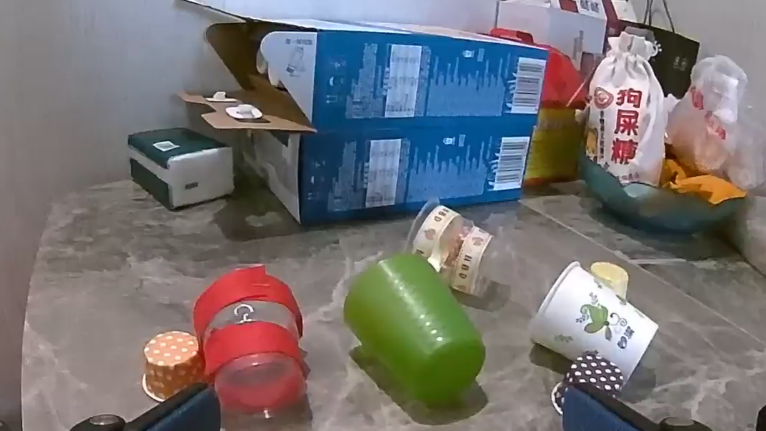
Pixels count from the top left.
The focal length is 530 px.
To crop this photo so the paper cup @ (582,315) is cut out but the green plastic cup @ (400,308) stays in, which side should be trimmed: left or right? right
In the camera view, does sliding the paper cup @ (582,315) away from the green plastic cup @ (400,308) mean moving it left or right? right
